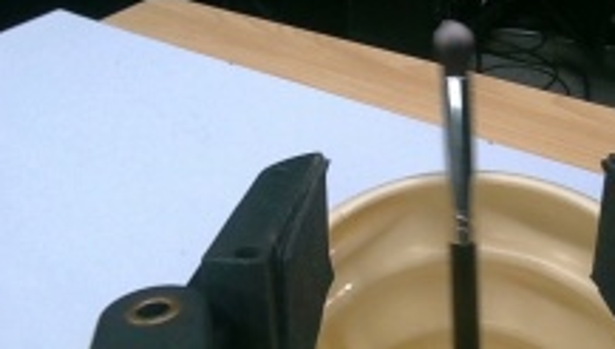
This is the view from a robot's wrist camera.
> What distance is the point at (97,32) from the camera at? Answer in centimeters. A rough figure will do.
~51 cm
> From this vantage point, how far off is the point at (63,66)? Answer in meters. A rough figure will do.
~0.47 m
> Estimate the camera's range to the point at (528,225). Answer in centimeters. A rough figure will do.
~16 cm
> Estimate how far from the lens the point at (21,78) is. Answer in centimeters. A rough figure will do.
~46 cm
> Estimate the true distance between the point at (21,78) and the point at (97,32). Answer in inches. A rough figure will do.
~3 in
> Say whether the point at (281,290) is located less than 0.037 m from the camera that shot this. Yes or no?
no
